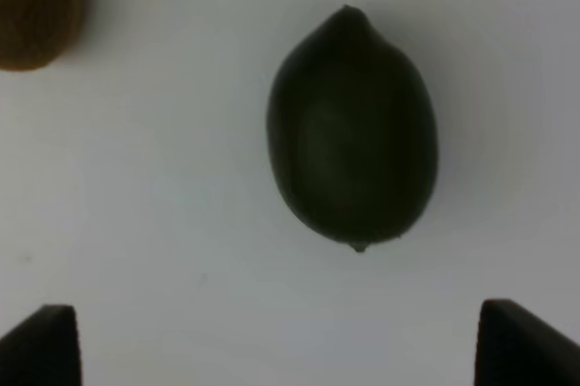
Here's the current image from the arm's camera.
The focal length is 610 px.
(1) Approaching the green fruit seen at (x=352, y=128) to sweep it over to the kiwi seen at (x=4, y=2): come at it from the right or left, in camera terms?
Solution: right
(2) To bring the green fruit seen at (x=352, y=128) horizontally closer to the kiwi seen at (x=4, y=2), is moving it rightward in the image the wrong way?
Solution: yes
